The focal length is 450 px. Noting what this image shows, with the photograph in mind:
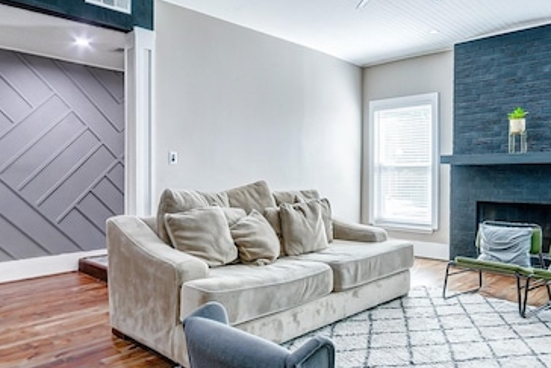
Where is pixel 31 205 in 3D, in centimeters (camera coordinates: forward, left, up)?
(498, 271, -23)

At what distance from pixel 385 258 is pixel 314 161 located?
2.39 meters

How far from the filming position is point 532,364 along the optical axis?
262 cm

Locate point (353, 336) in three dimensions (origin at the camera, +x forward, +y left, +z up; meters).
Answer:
(3.04, -0.53, -1.03)

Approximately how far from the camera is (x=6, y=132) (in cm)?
482

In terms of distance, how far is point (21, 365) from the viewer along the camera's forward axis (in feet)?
8.74

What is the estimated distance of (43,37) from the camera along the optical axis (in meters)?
4.39

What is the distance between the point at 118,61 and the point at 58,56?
0.66 metres

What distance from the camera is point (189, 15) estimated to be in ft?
14.3

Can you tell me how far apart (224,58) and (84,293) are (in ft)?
8.96

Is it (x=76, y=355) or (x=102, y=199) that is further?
(x=102, y=199)

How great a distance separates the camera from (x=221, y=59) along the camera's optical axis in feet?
15.3

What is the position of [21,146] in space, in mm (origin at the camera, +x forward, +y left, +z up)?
(4932, 2791, 421)

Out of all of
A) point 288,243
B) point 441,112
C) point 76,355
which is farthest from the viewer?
point 441,112

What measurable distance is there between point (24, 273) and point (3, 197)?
85cm

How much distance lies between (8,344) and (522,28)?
18.7 ft

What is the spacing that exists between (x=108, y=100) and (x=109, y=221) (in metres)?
3.11

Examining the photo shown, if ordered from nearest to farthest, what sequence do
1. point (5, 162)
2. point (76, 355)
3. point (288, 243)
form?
1. point (76, 355)
2. point (288, 243)
3. point (5, 162)

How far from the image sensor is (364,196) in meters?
6.64

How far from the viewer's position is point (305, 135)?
5670 millimetres

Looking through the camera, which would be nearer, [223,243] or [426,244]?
[223,243]

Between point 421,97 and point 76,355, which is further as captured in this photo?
point 421,97

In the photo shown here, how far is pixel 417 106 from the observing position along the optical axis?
6048 mm
